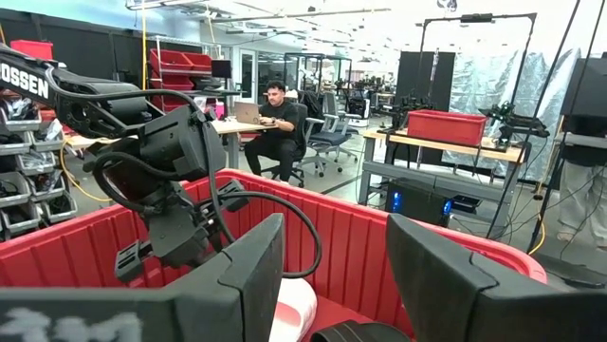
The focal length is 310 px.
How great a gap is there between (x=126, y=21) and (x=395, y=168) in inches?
183.39

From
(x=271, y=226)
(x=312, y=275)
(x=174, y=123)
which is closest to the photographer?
(x=271, y=226)

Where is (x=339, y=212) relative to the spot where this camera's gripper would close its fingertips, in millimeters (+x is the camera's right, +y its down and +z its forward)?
(46, 47, 397)

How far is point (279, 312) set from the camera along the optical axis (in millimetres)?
481

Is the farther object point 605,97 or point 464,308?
point 605,97

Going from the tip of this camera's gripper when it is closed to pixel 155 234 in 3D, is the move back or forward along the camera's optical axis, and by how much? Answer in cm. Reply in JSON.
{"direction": "forward", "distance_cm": 22.7}

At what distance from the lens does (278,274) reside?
0.090 m

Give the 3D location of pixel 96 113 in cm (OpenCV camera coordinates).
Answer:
(-21.0, -5.9, 30.4)

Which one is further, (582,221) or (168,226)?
(582,221)

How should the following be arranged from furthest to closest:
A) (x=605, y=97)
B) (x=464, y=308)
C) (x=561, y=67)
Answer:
(x=561, y=67) > (x=605, y=97) > (x=464, y=308)

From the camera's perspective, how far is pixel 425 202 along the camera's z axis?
235.2 centimetres

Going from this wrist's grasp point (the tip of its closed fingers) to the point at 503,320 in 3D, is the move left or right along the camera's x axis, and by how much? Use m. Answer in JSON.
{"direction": "right", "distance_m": 0.023}

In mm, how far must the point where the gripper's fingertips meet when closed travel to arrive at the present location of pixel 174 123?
257

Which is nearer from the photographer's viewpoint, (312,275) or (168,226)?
(168,226)

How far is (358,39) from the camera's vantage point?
5.629 m

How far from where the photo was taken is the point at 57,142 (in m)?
1.807

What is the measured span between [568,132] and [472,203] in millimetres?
904

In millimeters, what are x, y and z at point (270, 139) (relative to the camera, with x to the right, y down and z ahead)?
(-379, -372, 3396)

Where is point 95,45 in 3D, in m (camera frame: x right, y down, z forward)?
(-2.906, -1.766, 4.184)

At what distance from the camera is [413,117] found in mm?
2617

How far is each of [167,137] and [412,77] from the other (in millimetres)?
4384

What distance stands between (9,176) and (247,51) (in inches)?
184.68

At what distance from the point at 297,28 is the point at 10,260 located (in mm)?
6088

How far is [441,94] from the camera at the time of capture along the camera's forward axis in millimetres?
4280

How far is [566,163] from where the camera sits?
8.625 feet

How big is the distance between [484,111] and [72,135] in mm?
3275

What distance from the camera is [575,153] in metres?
2.389
